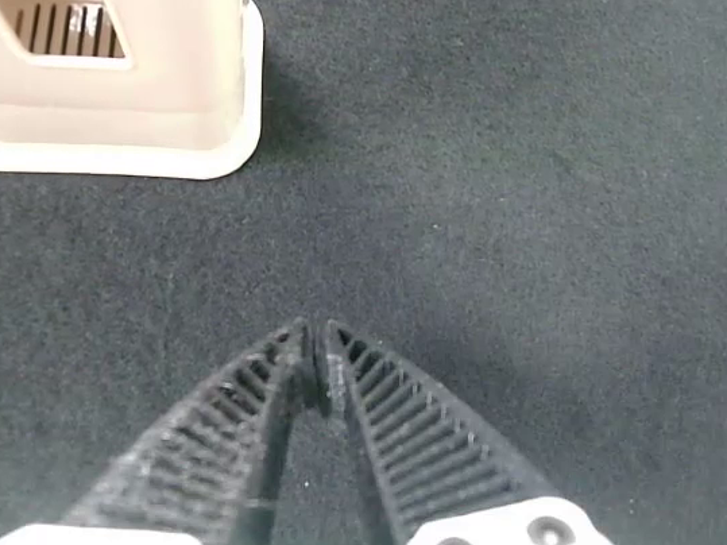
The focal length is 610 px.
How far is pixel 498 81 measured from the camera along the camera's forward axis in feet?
0.670

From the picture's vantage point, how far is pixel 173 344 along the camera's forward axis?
16.8cm

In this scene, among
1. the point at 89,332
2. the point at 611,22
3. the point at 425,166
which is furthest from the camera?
the point at 611,22

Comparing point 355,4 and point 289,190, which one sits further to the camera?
point 355,4

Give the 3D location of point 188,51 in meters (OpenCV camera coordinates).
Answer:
(-0.038, -0.047, 0.131)

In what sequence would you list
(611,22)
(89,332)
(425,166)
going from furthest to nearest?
1. (611,22)
2. (425,166)
3. (89,332)

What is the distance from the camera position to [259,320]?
17.3 cm

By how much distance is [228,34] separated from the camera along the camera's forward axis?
0.440 feet

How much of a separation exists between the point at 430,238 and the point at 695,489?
0.342 ft

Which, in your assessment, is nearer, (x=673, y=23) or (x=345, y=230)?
(x=345, y=230)

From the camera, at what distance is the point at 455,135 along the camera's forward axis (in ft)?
0.645

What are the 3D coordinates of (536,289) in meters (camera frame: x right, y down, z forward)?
(0.053, 0.005, 0.187)

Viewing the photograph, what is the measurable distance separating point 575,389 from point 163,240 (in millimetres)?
127

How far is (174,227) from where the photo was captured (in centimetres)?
17.6

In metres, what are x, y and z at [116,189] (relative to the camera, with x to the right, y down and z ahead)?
(-0.071, -0.024, 0.177)

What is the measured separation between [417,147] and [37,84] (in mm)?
107

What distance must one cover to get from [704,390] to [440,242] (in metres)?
0.091

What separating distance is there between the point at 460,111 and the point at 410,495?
141mm

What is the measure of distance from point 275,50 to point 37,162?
0.079 metres

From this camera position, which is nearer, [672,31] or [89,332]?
[89,332]

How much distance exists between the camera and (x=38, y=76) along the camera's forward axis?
133 millimetres

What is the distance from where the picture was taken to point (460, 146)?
0.196m

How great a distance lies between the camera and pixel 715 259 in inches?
7.78
